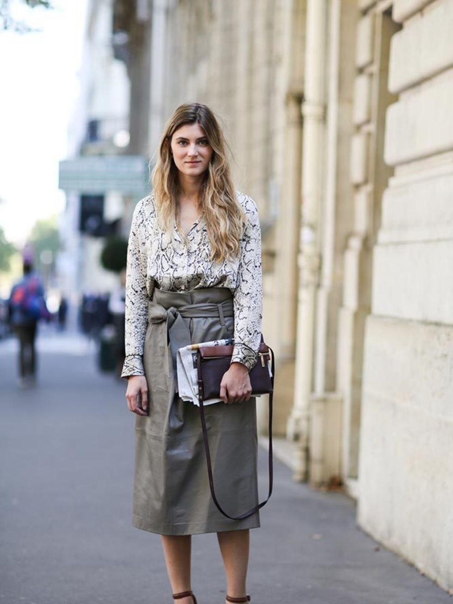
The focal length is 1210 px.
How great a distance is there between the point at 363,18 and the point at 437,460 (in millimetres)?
4060

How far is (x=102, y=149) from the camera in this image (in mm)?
37031

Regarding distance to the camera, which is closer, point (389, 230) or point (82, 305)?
point (389, 230)

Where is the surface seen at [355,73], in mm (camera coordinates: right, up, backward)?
(951, 1685, -8977)

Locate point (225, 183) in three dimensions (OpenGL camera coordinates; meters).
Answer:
(0.00, 0.44, -4.53)

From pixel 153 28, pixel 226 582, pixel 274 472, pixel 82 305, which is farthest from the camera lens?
pixel 82 305

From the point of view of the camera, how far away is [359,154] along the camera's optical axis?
28.3ft

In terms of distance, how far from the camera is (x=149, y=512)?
452 cm

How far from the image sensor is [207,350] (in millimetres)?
4418

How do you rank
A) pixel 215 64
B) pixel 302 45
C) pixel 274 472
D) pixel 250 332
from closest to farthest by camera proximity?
pixel 250 332, pixel 274 472, pixel 302 45, pixel 215 64

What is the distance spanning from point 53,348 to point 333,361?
24676 mm

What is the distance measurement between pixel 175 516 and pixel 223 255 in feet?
3.20

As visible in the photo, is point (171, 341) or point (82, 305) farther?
point (82, 305)

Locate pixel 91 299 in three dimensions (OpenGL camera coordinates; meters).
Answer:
(-4.45, 0.07, -40.09)

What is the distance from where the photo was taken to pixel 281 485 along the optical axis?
8.67 metres

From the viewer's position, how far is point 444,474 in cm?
561

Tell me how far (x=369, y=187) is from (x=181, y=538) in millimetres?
4406

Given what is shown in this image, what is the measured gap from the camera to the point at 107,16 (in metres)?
71.1

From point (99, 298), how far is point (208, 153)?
31.3 metres

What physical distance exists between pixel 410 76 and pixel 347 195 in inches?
95.8

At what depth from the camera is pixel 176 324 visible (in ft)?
14.8

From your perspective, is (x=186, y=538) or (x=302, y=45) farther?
(x=302, y=45)

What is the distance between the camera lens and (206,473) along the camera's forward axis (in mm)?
4465
